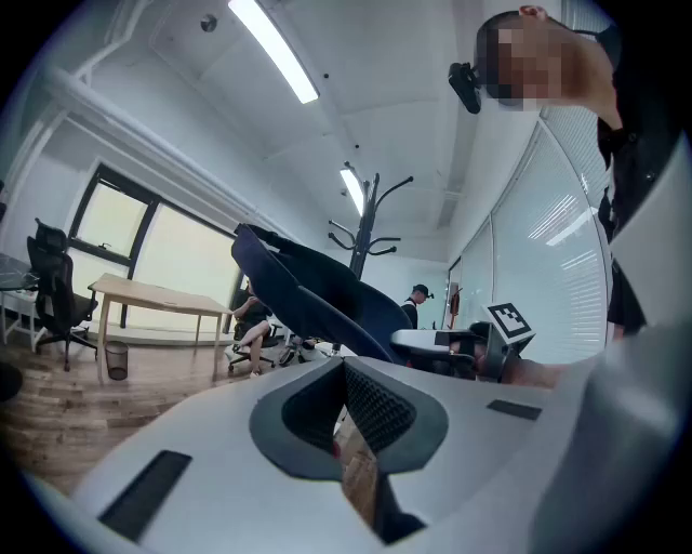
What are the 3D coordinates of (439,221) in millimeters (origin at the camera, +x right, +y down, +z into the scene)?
(2177, -1245, 3301)

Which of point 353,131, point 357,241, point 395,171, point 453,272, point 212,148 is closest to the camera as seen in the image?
point 357,241

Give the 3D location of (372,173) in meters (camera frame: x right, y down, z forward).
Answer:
(0.503, -1.797, 2.567)

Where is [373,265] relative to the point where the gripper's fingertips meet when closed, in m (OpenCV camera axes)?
(0.701, -0.299, 3.733)

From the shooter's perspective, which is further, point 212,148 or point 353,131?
point 353,131

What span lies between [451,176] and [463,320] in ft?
7.59

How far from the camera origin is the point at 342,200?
3.30 metres

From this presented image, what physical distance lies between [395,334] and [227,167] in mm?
2691

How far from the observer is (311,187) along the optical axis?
3.00 meters

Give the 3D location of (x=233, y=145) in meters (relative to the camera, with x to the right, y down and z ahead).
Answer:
(-1.532, -1.806, 1.631)

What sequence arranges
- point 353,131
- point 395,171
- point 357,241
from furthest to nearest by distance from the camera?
point 395,171, point 353,131, point 357,241

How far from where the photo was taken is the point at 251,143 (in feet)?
6.08

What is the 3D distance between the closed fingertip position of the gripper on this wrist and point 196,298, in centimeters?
244.2

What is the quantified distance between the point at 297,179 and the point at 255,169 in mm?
888

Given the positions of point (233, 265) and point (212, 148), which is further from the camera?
point (233, 265)

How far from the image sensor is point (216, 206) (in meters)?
1.78

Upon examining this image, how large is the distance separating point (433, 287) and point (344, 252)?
2308 millimetres

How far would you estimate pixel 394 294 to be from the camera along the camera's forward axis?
352.1 cm

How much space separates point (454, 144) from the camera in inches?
64.60

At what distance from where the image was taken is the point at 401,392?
0.06 metres

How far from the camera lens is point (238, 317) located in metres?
1.85

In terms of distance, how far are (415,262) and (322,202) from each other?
8.192 feet

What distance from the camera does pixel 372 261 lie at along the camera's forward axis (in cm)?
388.5

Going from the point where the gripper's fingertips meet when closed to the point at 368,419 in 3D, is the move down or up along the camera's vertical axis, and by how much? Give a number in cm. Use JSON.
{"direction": "down", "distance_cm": 2.7}

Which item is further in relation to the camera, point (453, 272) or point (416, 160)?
point (453, 272)

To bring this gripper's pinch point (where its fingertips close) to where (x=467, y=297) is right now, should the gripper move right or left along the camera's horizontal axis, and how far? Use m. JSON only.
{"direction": "right", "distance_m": 1.741}

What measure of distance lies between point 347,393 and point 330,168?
119.91 inches
